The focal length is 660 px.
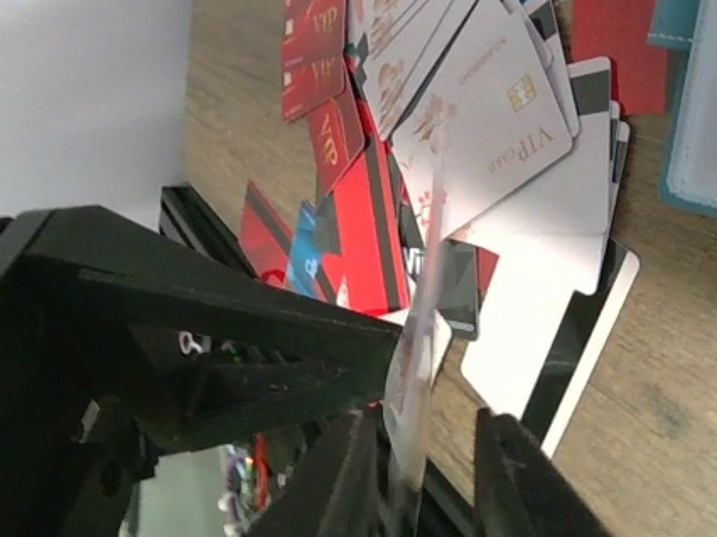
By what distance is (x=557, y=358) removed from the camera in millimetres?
218

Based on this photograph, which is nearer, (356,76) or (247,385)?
(247,385)

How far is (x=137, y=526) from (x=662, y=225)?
859mm

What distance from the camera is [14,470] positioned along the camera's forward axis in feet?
0.462

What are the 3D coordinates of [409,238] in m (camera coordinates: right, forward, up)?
(0.023, 0.290, 0.013)

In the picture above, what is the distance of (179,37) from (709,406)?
1.948ft

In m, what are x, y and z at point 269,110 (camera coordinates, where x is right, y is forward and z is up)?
(-0.058, 0.429, 0.103)

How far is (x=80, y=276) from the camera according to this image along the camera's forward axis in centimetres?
13.5

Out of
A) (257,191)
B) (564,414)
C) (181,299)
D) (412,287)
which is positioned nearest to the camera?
(181,299)

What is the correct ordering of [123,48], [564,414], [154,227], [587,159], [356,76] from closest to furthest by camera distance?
[587,159]
[564,414]
[356,76]
[123,48]
[154,227]

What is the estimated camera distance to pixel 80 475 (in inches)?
6.04

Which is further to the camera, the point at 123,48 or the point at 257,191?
the point at 123,48

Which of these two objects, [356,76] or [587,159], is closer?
[587,159]

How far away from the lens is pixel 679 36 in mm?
154

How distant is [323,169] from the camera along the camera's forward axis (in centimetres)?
35.9

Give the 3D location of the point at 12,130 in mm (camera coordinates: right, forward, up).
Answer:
(-312, 610, 125)

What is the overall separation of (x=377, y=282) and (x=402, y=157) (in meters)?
0.064

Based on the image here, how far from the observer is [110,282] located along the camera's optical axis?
13.5 cm

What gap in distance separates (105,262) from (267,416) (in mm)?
51

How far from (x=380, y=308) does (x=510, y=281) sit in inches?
3.54

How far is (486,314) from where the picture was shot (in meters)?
0.248

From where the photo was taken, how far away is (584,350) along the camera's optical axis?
208 mm

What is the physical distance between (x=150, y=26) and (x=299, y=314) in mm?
571
